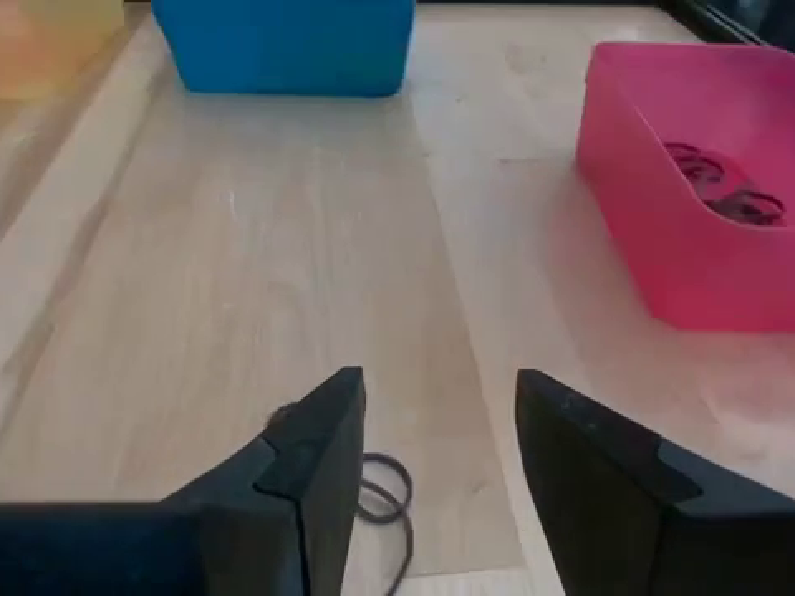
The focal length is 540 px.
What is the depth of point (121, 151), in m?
0.344
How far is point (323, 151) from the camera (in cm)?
35.3
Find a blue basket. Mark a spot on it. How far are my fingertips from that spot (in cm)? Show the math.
Where the fingertips would meet: pixel (445, 392), depth ≈ 10.9 cm
Blue basket: pixel (254, 47), depth ≈ 37.7 cm
Ahead = object depth - fingertip depth = 37.7 - 10.9 = 26.8 cm
Right of the fingertips ≈ -10.9 cm
Down from the fingertips ≈ -19.8 cm
Distance = sqrt(ahead^2 + right^2 + down^2) = sqrt(26.8^2 + (-10.9)^2 + (-19.8)^2) = 35.1 cm
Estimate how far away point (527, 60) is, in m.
0.476
